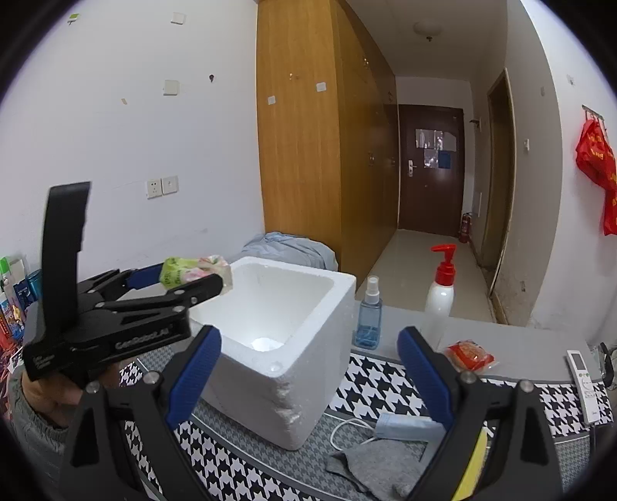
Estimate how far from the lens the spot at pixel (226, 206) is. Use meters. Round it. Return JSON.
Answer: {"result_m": 1.33}
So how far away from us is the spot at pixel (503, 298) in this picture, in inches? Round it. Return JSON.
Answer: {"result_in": 54}
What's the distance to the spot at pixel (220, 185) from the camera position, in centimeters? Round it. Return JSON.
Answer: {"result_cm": 126}
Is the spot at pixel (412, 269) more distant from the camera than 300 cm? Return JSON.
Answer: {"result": false}
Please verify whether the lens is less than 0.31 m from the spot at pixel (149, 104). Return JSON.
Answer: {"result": false}
